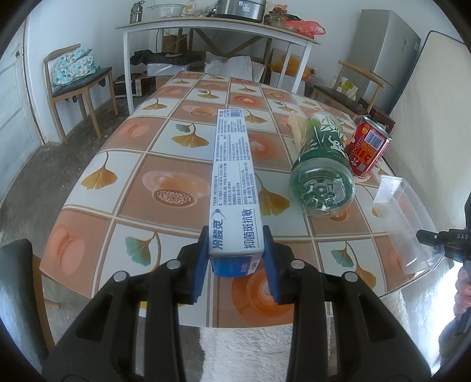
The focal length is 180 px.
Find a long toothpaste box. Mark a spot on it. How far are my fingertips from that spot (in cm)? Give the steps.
Where the fingertips would meet: at (236, 234), depth: about 13.1 cm
Long toothpaste box: at (236, 228), depth: about 11.4 cm
Forward = object depth - fingertip depth = 11.4 - 13.1 = -1.7 cm
Right of the fingertips: about 0.0 cm
Down from the fingertips: about -0.8 cm
Total distance = sqrt(forward^2 + right^2 + down^2) = sqrt((-1.7)^2 + 0.0^2 + (-0.8)^2) = 1.9 cm
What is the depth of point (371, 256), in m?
0.16
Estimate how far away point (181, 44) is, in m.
1.29
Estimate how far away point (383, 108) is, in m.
1.43
